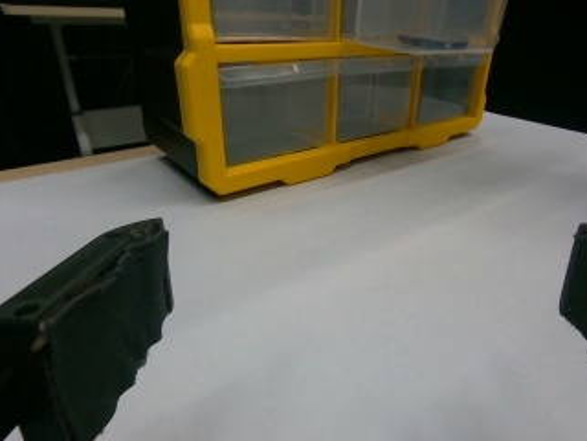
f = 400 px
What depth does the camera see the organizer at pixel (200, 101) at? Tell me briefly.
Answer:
The organizer at pixel (200, 101) sits about 294 mm away.
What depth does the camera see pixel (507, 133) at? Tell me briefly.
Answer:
Pixel (507, 133) sits about 540 mm away.
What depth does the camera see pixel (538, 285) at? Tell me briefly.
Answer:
Pixel (538, 285) sits about 235 mm away.
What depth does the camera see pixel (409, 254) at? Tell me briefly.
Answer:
Pixel (409, 254) sits about 269 mm away.
